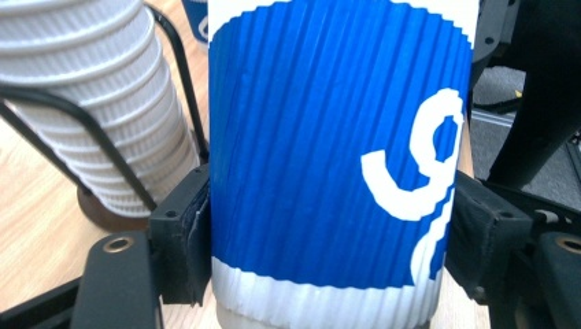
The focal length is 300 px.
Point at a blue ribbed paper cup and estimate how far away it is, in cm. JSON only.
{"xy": [329, 158], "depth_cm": 5.7}
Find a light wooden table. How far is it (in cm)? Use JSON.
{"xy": [34, 226], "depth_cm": 22.0}
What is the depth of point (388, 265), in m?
0.060
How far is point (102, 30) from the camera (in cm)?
12.1
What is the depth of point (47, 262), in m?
0.206
